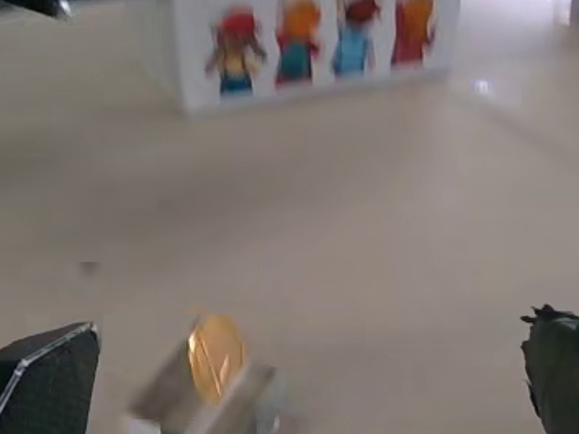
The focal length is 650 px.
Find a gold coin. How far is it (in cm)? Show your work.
Position in the image: (215, 341)
Edge pixels: (188, 359), (244, 359)
Span in pixels = 244 - 188 = 56 px
Real span ≈ 1.5 cm
Depth = focal length * real span / span in pixels = 650 * 1.5 / 56 = 17.4 cm
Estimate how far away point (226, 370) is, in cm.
16.9
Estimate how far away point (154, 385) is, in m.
0.169
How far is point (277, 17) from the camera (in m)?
0.321
